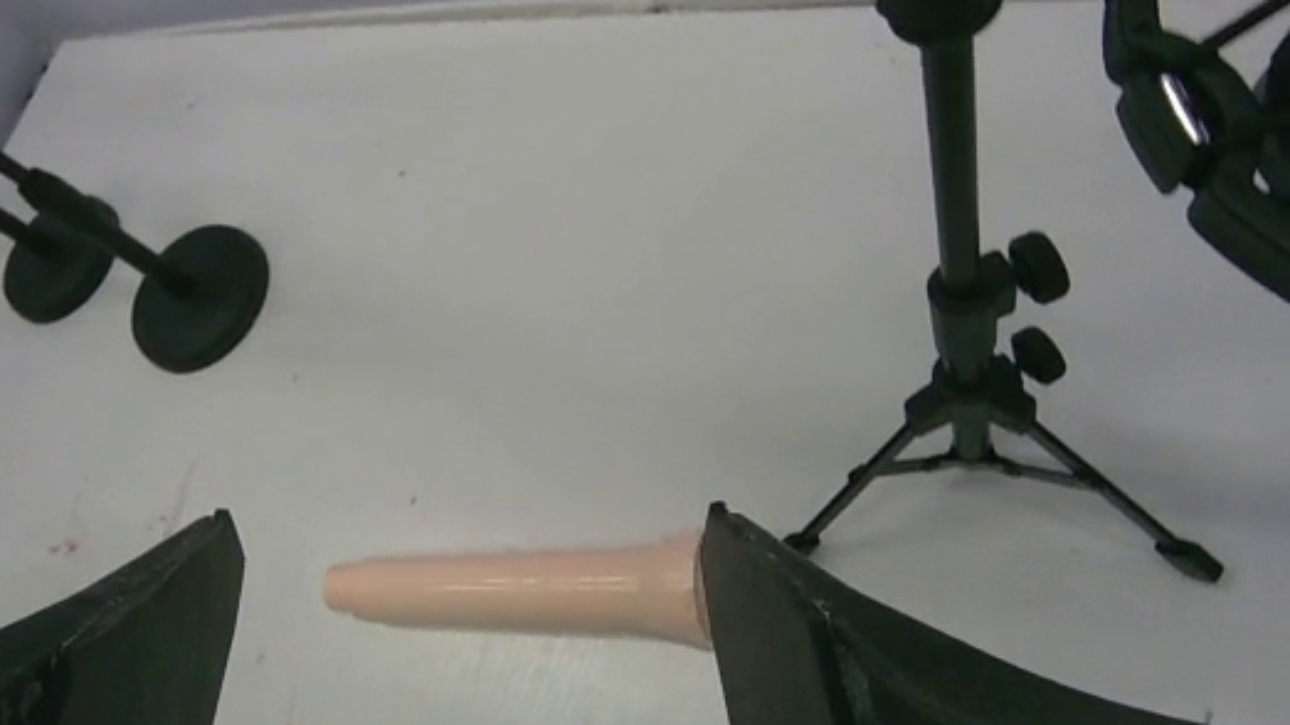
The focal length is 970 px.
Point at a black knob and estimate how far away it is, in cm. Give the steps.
Pixel: (1042, 279)
Edges: (1021, 234), (1053, 298)
Span in pixels = sqrt((1053 - 1021)^2 + (298 - 234)^2) = 72 px
Physical span: about 2.1 cm
Depth = focal length * physical span / span in pixels = 970 * 2.1 / 72 = 28.3 cm
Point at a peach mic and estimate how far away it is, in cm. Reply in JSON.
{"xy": [632, 588], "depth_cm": 42.3}
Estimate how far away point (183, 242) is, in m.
0.678
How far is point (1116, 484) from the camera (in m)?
0.366
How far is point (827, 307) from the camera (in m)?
0.474
